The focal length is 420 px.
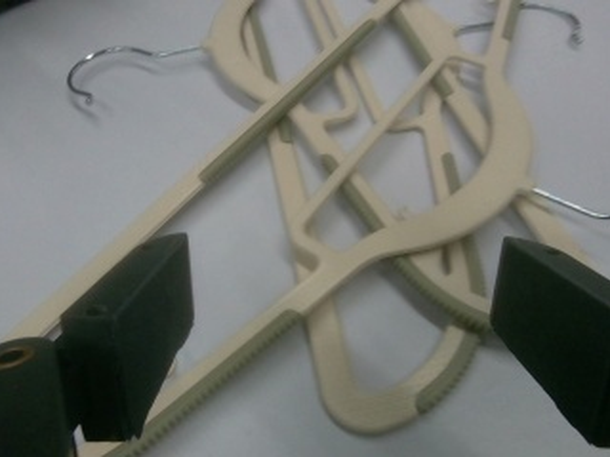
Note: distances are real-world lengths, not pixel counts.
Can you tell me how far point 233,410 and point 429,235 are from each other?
10.0 centimetres

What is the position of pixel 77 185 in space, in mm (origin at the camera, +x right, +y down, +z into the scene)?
(-111, -21, 202)

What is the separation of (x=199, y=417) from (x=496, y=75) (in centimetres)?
22.9

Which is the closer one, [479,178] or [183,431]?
[183,431]

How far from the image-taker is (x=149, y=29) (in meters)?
0.273

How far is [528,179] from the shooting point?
0.183 meters

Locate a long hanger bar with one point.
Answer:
(283, 98)

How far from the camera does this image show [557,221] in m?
0.181

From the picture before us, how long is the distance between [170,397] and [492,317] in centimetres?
11.0

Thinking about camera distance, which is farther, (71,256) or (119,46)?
(119,46)

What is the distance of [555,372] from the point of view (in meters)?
0.079

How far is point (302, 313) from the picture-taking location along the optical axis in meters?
0.155

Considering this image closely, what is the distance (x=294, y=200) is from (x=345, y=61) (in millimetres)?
110

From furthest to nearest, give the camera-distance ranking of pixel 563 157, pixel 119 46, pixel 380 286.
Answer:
pixel 119 46 > pixel 563 157 > pixel 380 286

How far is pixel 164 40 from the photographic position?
0.266m

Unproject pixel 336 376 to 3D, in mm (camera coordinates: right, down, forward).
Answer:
(11, 52, 146)

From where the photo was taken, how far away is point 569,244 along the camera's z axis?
0.174 meters

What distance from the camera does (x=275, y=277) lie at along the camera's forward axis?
17.1 cm
